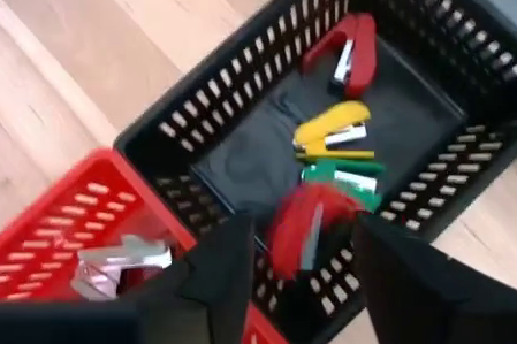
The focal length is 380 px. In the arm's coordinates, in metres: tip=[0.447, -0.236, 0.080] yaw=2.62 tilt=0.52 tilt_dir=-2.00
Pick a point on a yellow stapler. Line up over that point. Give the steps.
Yellow stapler: pixel (335, 128)
Where the gripper would land: (300, 227)
Offset right in the picture ≈ 0.017 m
Offset up in the picture ≈ 0.048 m
Picture right, in the arm's axes = (cos(yaw), sin(yaw)) = (cos(2.62), sin(2.62)) = (-0.867, 0.498)
Picture up, in the arm's axes = (-sin(yaw), cos(yaw)) = (-0.498, -0.867)
Move = offset right × picture right + offset up × picture up = 0.017 × (-0.867, 0.498) + 0.048 × (-0.498, -0.867) = (-0.039, -0.033) m
Target = tip + move = (0.447, -0.236) + (-0.039, -0.033) = (0.408, -0.269) m
Distance to move = √((-0.039)² + (-0.033)²) = 0.051 m
Lined up before the move (within 0.02 m)? 0.051 ≥ 0.02, so no
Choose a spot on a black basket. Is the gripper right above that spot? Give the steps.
Black basket: pixel (469, 91)
Where the gripper would land: (300, 227)
Offset right in the picture ≈ 0.085 m
Offset up in the picture ≈ 0.067 m
Picture right, in the arm's axes = (cos(yaw), sin(yaw)) = (cos(2.62), sin(2.62)) = (-0.867, 0.498)
Picture up, in the arm's axes = (-sin(yaw), cos(yaw)) = (-0.498, -0.867)
Move = offset right × picture right + offset up × picture up = 0.085 × (-0.867, 0.498) + 0.067 × (-0.498, -0.867) = (-0.107, -0.016) m
Target = tip + move = (0.447, -0.236) + (-0.107, -0.016) = (0.340, -0.252) m
Distance to move = √((-0.107)² + (-0.016)²) = 0.108 m
Lined up (within 0.02 m)? 0.108 ≥ 0.02, so no
